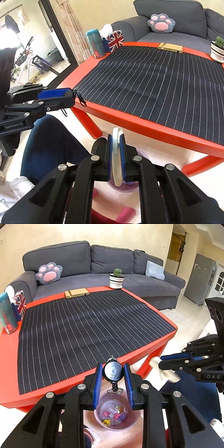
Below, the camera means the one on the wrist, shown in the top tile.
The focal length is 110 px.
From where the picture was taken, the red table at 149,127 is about 8.3 in away.
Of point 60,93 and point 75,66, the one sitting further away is point 75,66.
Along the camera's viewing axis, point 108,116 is 10.7 in out.
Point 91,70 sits 17.0 in from the camera.
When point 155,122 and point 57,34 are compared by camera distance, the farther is point 57,34.
